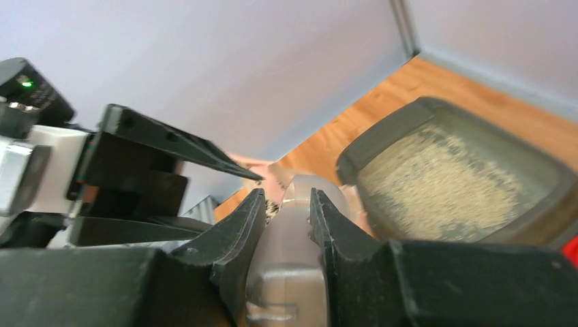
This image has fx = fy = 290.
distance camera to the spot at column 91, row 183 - 20.2 cm
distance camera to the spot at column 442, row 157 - 56.4 cm
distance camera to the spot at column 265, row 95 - 77.0 cm
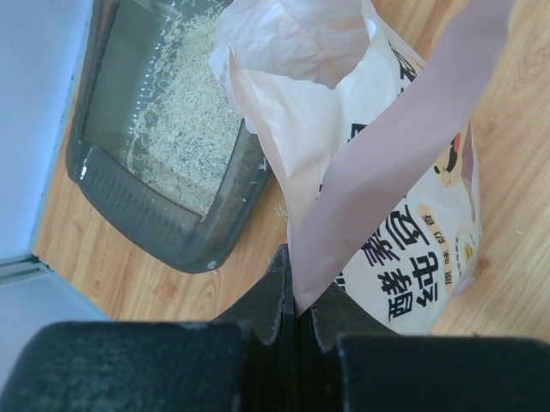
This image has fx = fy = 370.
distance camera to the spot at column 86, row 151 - 46.0 cm
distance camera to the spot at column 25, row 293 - 63.4 cm
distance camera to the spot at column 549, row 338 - 32.2 cm
